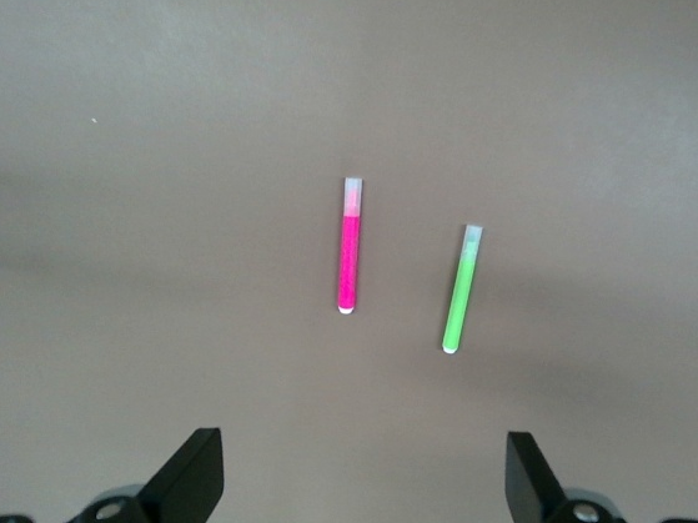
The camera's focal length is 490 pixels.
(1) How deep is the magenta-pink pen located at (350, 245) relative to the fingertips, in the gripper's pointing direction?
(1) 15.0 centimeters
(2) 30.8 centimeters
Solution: 2
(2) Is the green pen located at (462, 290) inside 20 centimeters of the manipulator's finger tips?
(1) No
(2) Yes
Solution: 1
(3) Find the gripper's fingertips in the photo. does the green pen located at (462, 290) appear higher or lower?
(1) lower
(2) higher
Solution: 2
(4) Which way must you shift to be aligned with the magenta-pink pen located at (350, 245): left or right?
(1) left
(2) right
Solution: 1
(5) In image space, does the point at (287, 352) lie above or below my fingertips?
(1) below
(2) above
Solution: 2
